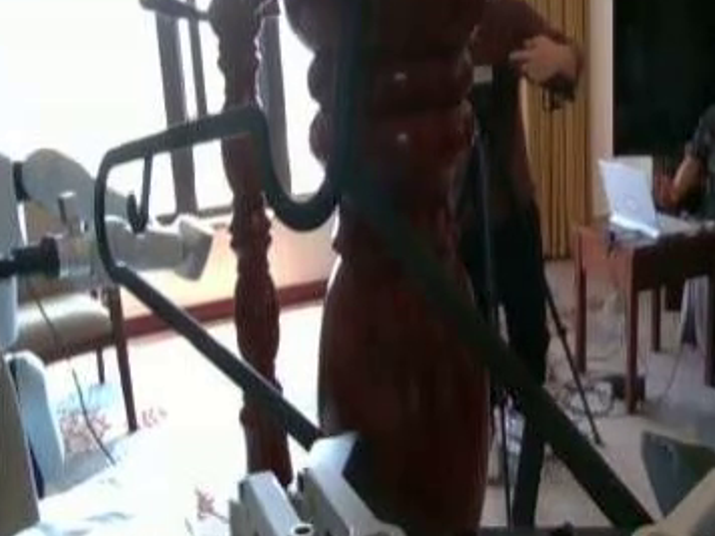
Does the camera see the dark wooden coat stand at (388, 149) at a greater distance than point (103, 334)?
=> no
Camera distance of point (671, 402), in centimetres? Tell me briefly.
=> The camera sees point (671, 402) at a depth of 294.0 centimetres.
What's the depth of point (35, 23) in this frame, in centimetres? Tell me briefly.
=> The z-distance from the camera to point (35, 23) is 408.8 centimetres.
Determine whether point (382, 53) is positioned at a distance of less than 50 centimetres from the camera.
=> yes
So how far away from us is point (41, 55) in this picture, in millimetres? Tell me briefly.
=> Along the camera's viewing axis, point (41, 55) is 4110 millimetres out.
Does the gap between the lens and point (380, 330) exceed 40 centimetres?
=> no
